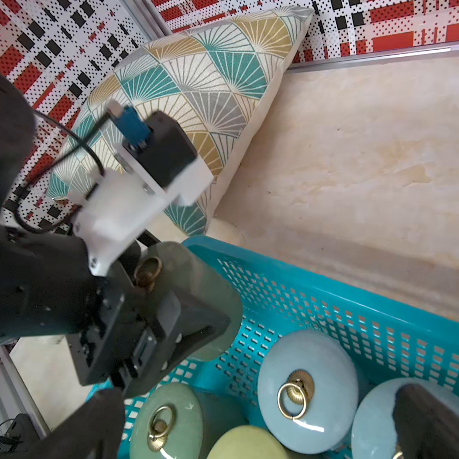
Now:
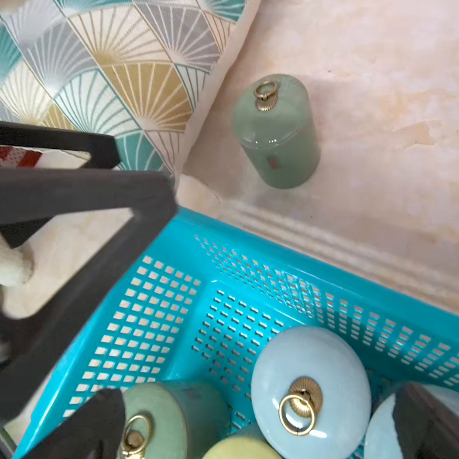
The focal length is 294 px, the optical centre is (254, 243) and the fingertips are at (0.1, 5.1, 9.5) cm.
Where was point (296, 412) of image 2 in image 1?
[292, 399]
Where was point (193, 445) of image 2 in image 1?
[207, 436]
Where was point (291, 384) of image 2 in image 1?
[289, 376]
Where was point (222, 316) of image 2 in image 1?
[243, 337]
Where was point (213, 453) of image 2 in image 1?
[223, 438]
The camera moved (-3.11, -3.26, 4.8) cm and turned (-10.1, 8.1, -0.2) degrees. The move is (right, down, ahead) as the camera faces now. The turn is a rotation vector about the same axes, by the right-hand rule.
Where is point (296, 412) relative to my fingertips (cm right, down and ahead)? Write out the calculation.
Match in image 1: (292, 399)
Lens distortion: small
With the camera's turn undone = (292, 399) rotated by (10.1, -8.1, 0.2) degrees = (248, 337)
Disparity in y = 337 − 412 = -75 px
Pixels from centre = 337 − 243 = 94 px
Depth = (focal length × move down − pixels from centre × move ahead) / disparity = (294 × (-3.26) − 94 × 4.8) / (-75) = (-958.44 − 451.2) / (-75) = -1409.64 / (-75) = 18.8 cm
Right of the camera ≈ 2.7 cm
Down from the camera ≈ 10.1 cm
From the fingertips = (right, down, depth) − fingertips = (2.7, 10.1, 18.8) − (0.1, 5.1, 9.5) = (2.6, 5.0, 9.3) cm
Would the fingertips close on that exact spot? no
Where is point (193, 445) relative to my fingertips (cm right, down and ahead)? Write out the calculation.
Match in image 1: (207, 436)
Lens distortion: small
With the camera's turn undone = (207, 436) rotated by (10.1, -8.1, 0.2) degrees = (169, 373)
Disparity in y = 373 − 445 = -72 px
Pixels from centre = 373 − 243 = 130 px
Depth = (focal length × move down − pixels from centre × move ahead) / disparity = (294 × (-3.26) − 130 × 4.8) / (-72) = (-958.44 − 624) / (-72) = -1582.44 / (-72) = 22.0 cm
Right of the camera ≈ -4.6 cm
Down from the camera ≈ 14.2 cm
From the fingertips = (right, down, depth) − fingertips = (-4.6, 14.2, 22.0) − (0.1, 5.1, 9.5) = (-4.7, 9.1, 12.5) cm
Would the fingertips close on that exact spot? no
